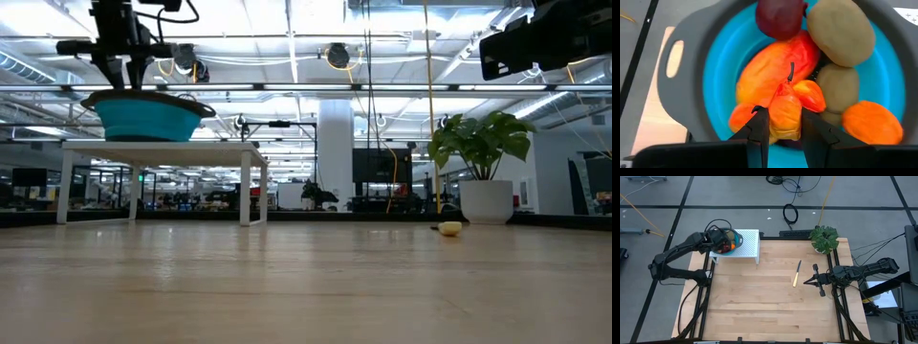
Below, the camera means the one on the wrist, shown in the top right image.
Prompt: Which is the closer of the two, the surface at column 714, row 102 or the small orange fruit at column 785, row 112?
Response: the small orange fruit at column 785, row 112

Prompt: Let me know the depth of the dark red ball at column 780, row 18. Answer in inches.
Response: 5.4 in

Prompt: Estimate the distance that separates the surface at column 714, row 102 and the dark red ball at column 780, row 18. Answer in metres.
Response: 0.097 m

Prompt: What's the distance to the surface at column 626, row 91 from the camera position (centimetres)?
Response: 36.0 cm

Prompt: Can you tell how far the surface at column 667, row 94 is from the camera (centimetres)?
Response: 12.2 cm

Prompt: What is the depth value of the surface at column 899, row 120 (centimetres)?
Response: 12.7 cm

